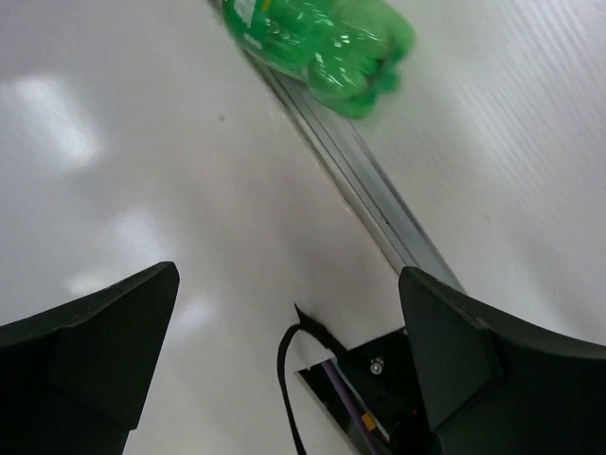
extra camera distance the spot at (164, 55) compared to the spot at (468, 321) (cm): 20.0
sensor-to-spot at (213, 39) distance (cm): 27.4
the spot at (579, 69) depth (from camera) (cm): 21.2
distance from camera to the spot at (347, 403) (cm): 33.3
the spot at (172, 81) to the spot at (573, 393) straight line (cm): 31.4
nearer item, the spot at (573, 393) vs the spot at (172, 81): spot at (573, 393)
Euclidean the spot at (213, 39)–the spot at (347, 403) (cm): 32.2
